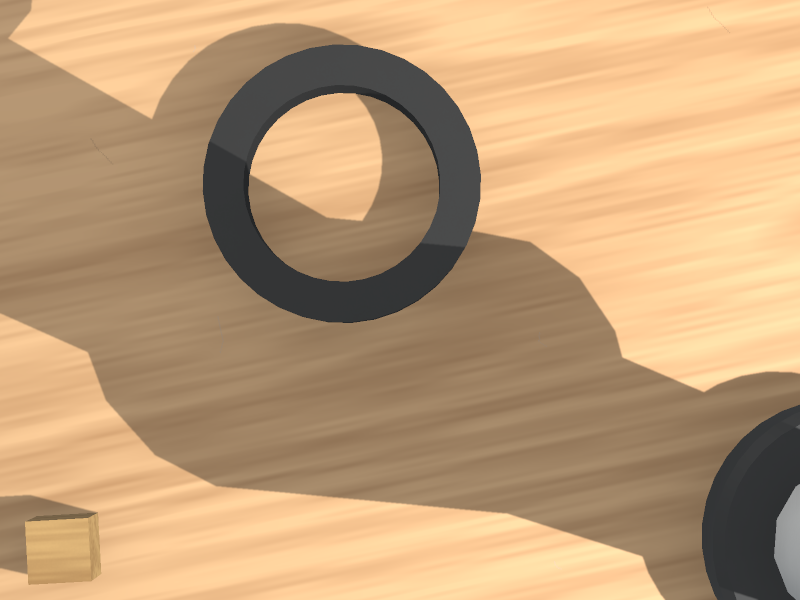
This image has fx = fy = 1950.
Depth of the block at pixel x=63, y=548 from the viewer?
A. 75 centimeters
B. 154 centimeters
A
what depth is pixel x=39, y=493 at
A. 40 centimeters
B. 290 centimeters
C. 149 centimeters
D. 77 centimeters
D
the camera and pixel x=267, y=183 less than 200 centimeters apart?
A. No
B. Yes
B
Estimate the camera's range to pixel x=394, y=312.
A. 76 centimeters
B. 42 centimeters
A
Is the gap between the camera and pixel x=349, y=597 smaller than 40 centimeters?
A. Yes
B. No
B
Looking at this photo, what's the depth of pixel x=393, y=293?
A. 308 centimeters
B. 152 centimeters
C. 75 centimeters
C
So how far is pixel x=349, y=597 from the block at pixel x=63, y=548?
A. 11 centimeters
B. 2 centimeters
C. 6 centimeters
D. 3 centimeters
A
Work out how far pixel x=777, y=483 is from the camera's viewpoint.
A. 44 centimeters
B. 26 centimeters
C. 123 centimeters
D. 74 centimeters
D
